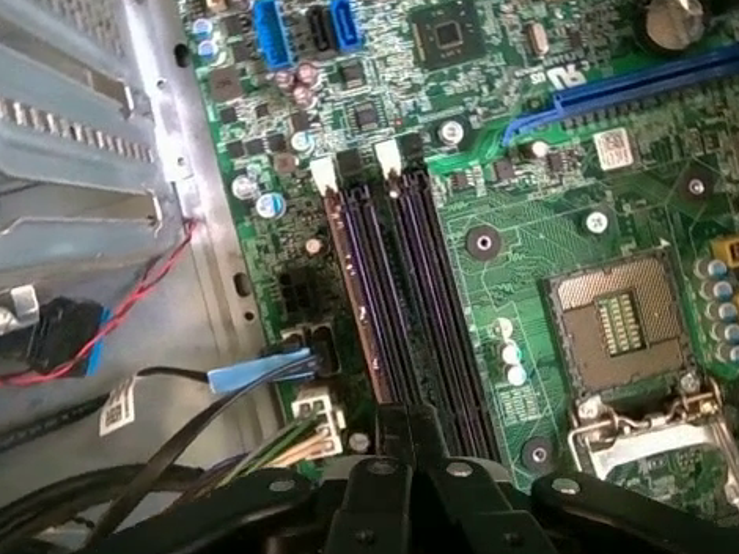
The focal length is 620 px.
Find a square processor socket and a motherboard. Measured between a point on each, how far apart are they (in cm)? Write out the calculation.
Square processor socket: pixel (621, 331), depth ≈ 21.2 cm
Motherboard: pixel (538, 114), depth ≈ 19.6 cm
Difference across the image ≈ 7.9 cm
Depth difference = 21.2 - 19.6 = 1.6 cm
Distance = √(difference across the image² + depth difference²) = √(7.9² + 1.6²) = 8.1 cm
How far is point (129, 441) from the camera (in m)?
0.226
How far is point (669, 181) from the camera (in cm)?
21.2
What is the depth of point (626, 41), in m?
0.212
